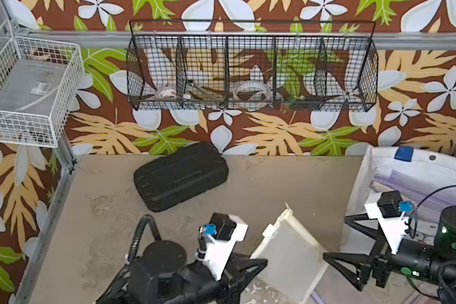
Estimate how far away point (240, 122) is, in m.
1.165
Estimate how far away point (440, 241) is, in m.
0.567
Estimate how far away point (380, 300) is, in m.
0.952
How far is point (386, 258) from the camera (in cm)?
59.7
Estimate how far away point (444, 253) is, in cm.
56.7
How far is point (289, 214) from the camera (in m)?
0.653
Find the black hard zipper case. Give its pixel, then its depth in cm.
(202, 164), 114.6 cm
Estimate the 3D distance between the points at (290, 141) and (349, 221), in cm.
54.3
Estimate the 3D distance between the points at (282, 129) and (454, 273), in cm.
70.4
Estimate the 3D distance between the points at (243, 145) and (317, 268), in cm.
46.9
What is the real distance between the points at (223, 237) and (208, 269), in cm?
6.4
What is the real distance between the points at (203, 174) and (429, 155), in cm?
56.9
